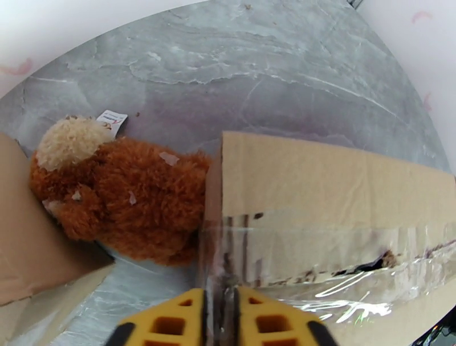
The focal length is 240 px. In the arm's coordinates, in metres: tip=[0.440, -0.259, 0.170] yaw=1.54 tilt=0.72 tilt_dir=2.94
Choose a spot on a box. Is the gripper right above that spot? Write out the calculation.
Box: at (49, 272)
Going straight down, the gripper lands at: (228, 295)
Gap right in the picture ≈ -0.101 m
Gap up in the picture ≈ -0.005 m, after correcting for the viewing angle (in raw pixels, the point is above the landing spot)
Picture right, in the arm's axes = (cos(yaw), sin(yaw)) = (cos(1.54), sin(1.54)) = (0.031, 1.000)
Picture up, in the arm's axes = (-sin(yaw), cos(yaw)) = (-1.000, 0.031)
Move = gap right × picture right + gap up × picture up = -0.101 × (0.031, 1.000) + (-0.005) × (-1.000, 0.031) = (0.002, -0.101) m
Target = tip + move = (0.440, -0.259) + (0.002, -0.101) = (0.442, -0.360) m
Distance to move = √(0.002² + (-0.101)²) = 0.101 m
Lined up (within 0.02 m)? 0.101 ≥ 0.02, so no
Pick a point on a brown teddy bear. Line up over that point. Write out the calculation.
Brown teddy bear: at (127, 193)
Going straight down, the gripper lands at: (228, 295)
Gap right in the picture ≈ -0.059 m
Gap up in the picture ≈ 0.052 m
Picture right, in the arm's axes = (cos(yaw), sin(yaw)) = (cos(1.54), sin(1.54)) = (0.031, 1.000)
Picture up, in the arm's axes = (-sin(yaw), cos(yaw)) = (-1.000, 0.031)
Move = gap right × picture right + gap up × picture up = -0.059 × (0.031, 1.000) + 0.052 × (-1.000, 0.031) = (-0.054, -0.057) m
Target = tip + move = (0.440, -0.259) + (-0.054, -0.057) = (0.386, -0.316) m
Distance to move = √((-0.054)² + (-0.057)²) = 0.079 m
Lined up to begin with (within 0.02 m)? 0.079 ≥ 0.02, so no
